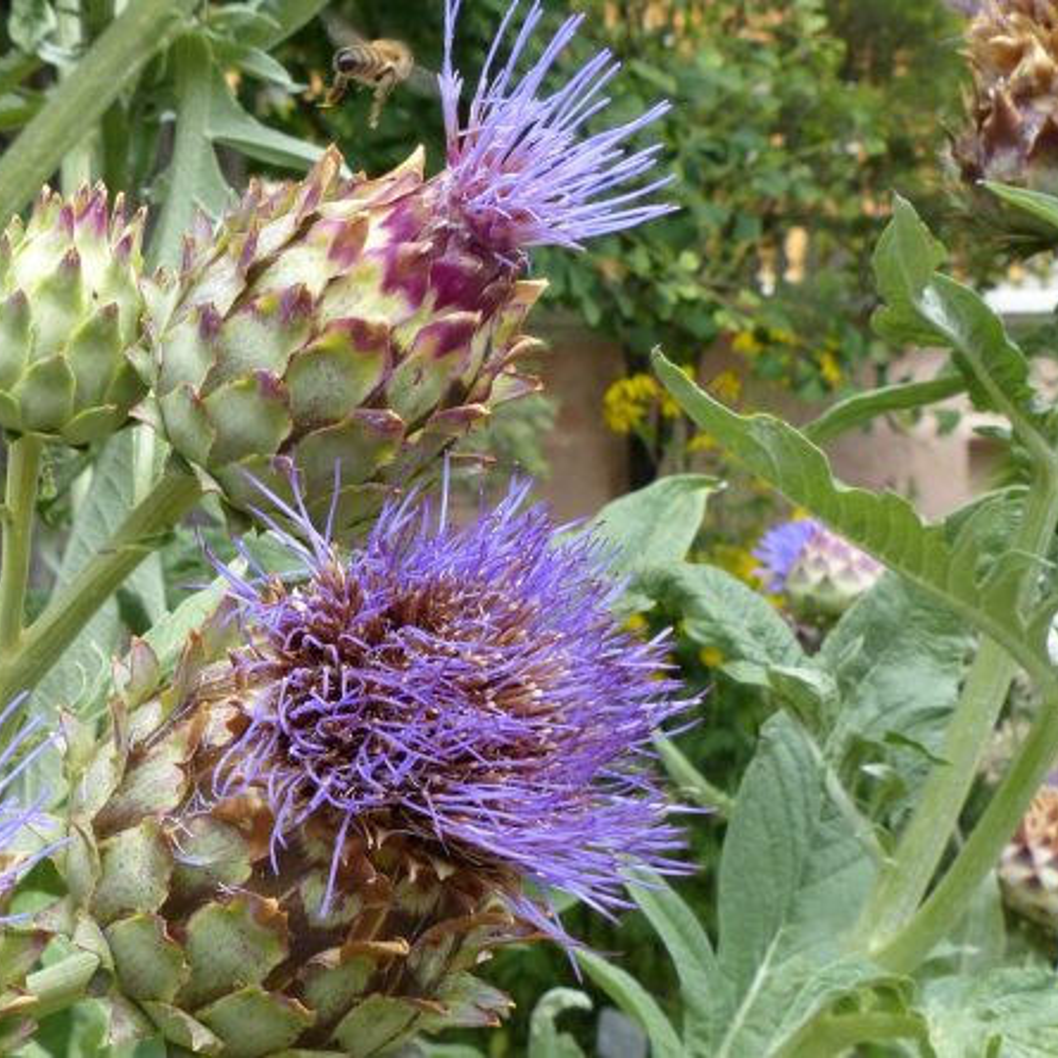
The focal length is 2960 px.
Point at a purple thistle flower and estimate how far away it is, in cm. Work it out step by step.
Pixel: (457, 697)
Endpoints: (229, 583), (671, 807)
Apparent size = √((671 − 229)² + (807 − 583)²) = 496 px
Actual size ≈ 7.5 cm
Distance = focal length × actual size ÷ apparent size = 2960 × 7.5 ÷ 496 = 44.8 cm
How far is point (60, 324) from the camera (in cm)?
47.0
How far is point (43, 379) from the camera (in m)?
0.468
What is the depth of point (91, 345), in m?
0.471
